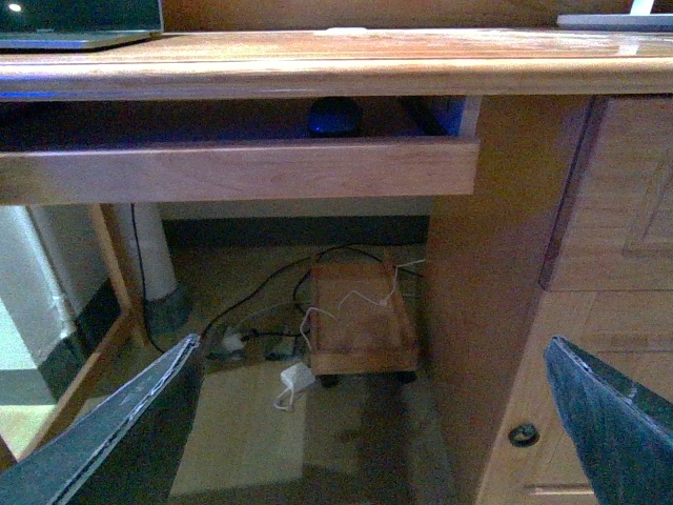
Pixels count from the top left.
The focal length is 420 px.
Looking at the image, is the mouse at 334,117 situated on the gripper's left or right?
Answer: left
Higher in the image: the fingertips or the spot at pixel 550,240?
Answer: the spot at pixel 550,240
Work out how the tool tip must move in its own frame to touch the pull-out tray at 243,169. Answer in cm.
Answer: 8.5 cm left, 4.0 cm down and 25.7 cm forward
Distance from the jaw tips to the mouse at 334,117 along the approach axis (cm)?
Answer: 28.8 cm
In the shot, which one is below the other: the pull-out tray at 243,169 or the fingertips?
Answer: the fingertips
